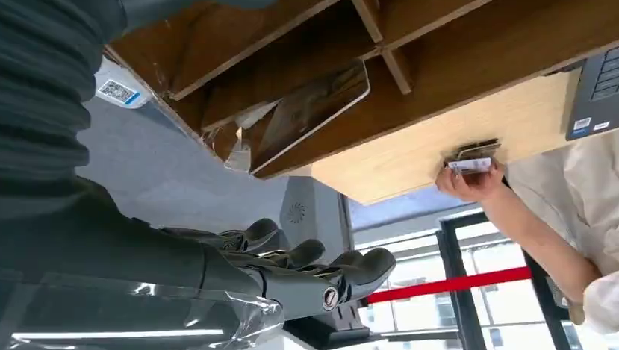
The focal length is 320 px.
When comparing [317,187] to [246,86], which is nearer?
[246,86]

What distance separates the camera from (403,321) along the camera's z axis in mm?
3429

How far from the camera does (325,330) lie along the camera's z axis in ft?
3.621

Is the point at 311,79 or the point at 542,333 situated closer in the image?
the point at 311,79

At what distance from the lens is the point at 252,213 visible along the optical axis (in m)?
2.903

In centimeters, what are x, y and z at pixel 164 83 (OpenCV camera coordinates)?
(-7.1, -4.4, 15.6)

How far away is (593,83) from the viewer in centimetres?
33.8

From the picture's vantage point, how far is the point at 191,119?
16.9 cm

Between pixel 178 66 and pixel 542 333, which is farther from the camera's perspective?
pixel 542 333

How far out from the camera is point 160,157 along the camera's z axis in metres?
1.882

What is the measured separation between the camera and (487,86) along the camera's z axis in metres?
0.130

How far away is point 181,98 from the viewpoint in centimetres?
16.3

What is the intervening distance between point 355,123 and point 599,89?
356mm

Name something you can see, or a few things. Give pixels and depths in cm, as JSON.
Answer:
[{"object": "card", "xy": [473, 157], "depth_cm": 48.4}]

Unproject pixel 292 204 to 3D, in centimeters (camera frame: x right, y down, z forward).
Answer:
(-7.6, 13.1, 141.5)

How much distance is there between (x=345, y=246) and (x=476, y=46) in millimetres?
1432

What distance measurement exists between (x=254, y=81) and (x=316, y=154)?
0.049 metres

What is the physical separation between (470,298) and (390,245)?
1.001 meters
